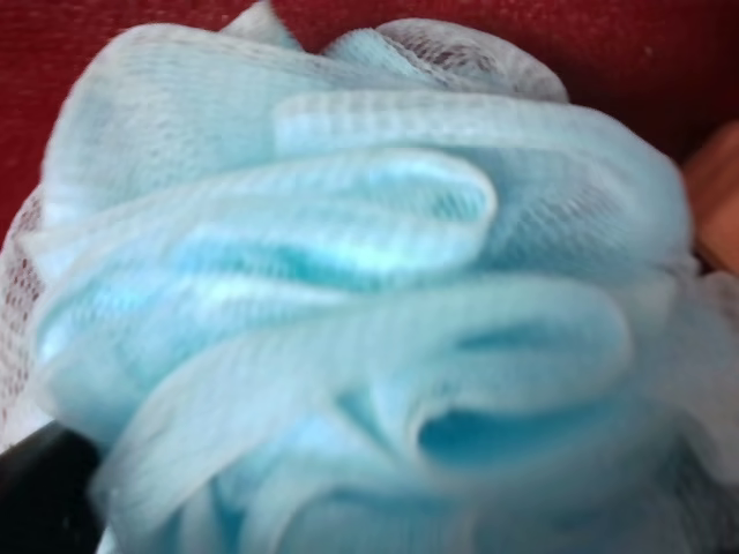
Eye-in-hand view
What's the 3D distance the surface at (x=561, y=68) to the surface at (x=701, y=27) in centimeters? Return JSON.
Answer: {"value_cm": 3.2}
What's the depth to the surface at (x=28, y=169) in centimeters? Return JSON.
Answer: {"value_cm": 18.4}
The surface at (x=50, y=82) to the surface at (x=28, y=173), how far in centimeters? Return JSON.
Answer: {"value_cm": 2.5}
Tell me if the surface at (x=561, y=68) is nearer to the camera than 26 centimeters. Return JSON.
Answer: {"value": true}
depth of the surface at (x=701, y=27)
I need it in centimeters. Return JSON.
Answer: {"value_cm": 16.4}
